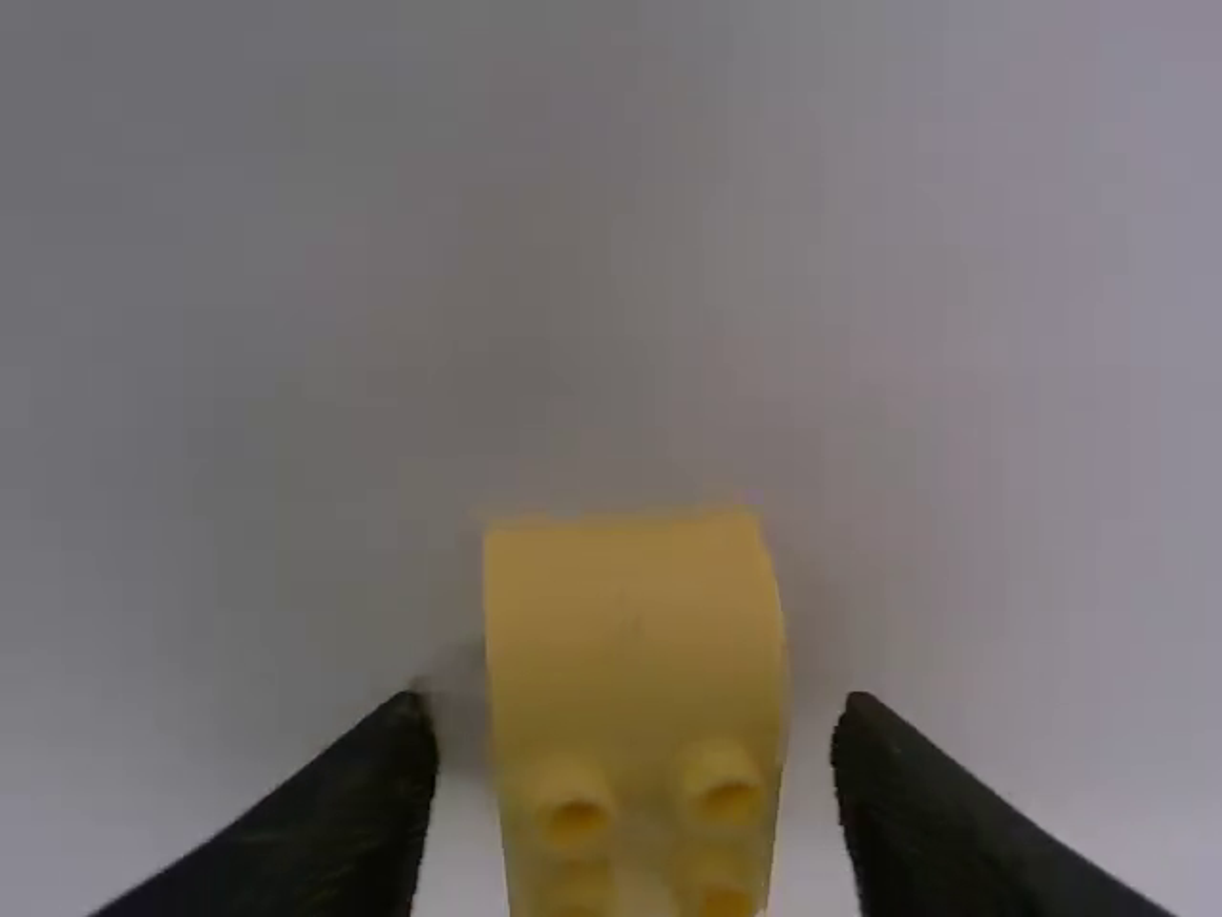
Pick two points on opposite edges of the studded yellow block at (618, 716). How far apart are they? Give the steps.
Real size ≈ 3.1 cm
Opposite edges: (489, 721), (787, 711)
Size in the image = √((787 - 489)² + (721 - 711)²) = 298 px
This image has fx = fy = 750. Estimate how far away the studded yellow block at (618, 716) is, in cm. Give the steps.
Depth = focal length × real size / size in the image = 750 × 3.1 / 298 = 7.8 cm
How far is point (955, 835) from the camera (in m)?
0.062
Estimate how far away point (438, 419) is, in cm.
8.4
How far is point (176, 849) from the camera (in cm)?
10.2
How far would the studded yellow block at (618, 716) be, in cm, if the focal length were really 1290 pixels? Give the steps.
Depth = focal length × real size / size in the image = 1290 × 3.1 / 298 = 13.4 cm
